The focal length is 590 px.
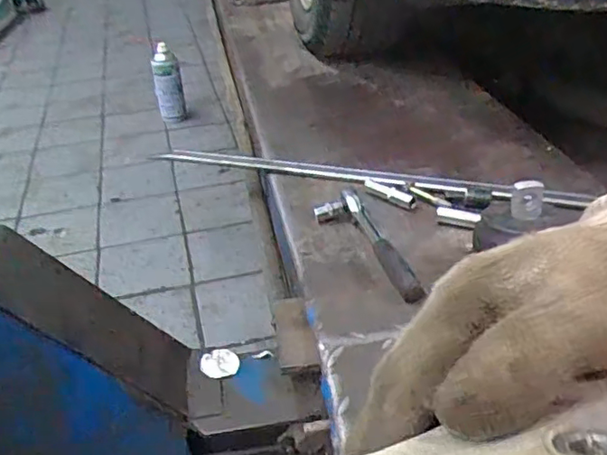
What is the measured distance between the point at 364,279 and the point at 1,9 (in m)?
2.125

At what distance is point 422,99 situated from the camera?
1149mm

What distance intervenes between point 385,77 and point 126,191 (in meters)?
0.580

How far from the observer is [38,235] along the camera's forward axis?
1082 mm

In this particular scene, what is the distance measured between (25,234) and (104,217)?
0.462ft

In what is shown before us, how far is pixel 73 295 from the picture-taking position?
1.746 ft

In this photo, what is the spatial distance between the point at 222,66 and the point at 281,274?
93.8 cm

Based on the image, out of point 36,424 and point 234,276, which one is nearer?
point 36,424

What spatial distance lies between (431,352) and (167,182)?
1.100m

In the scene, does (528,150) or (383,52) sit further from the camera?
(383,52)

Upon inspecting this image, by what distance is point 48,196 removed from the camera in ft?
3.926

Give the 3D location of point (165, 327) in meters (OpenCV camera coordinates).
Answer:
(-0.201, 0.146, 0.867)

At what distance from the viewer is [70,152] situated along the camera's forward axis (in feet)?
4.568

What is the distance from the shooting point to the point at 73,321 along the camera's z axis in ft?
1.673

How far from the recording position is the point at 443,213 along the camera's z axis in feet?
2.608

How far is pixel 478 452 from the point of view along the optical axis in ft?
0.603

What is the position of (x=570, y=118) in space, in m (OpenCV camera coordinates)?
(0.572, -0.233, 1.274)

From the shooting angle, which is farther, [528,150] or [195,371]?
[528,150]

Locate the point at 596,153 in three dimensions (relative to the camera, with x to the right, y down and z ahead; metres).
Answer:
(0.661, -0.166, 1.340)

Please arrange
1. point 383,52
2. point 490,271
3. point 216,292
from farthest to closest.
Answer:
point 383,52 → point 216,292 → point 490,271

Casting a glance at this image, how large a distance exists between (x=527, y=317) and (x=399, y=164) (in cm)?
74.1

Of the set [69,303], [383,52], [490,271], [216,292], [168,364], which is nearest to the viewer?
[490,271]

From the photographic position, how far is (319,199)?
913 mm
